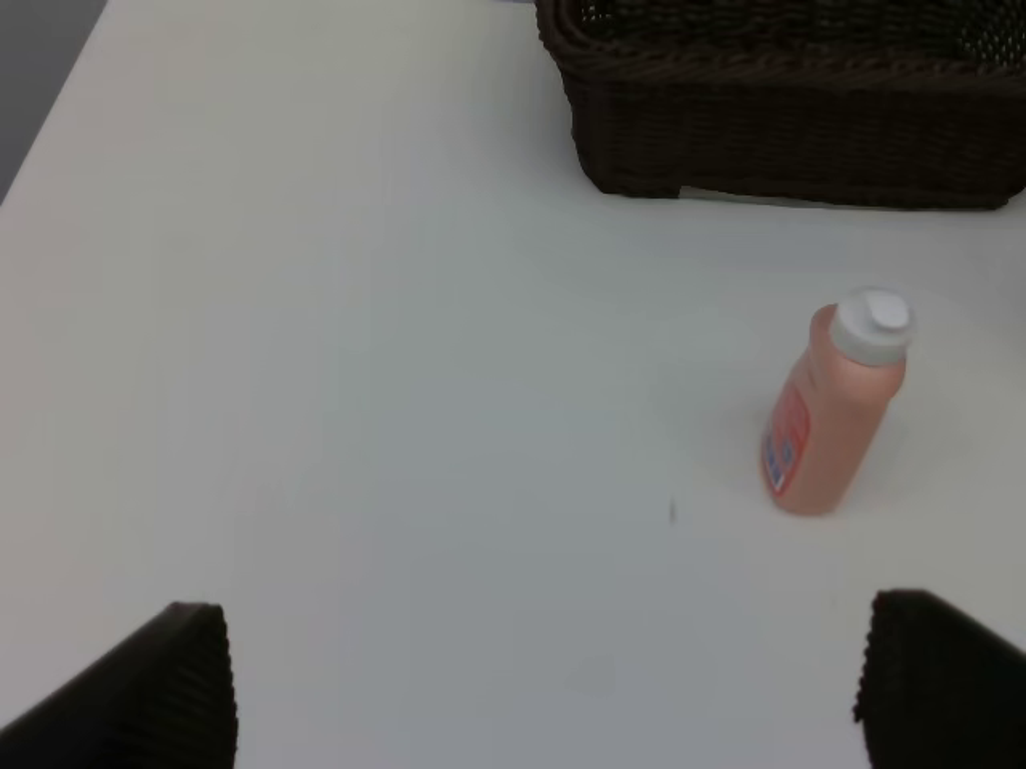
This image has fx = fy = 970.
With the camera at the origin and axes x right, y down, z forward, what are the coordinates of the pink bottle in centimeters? [11.2, -0.2, 34.2]
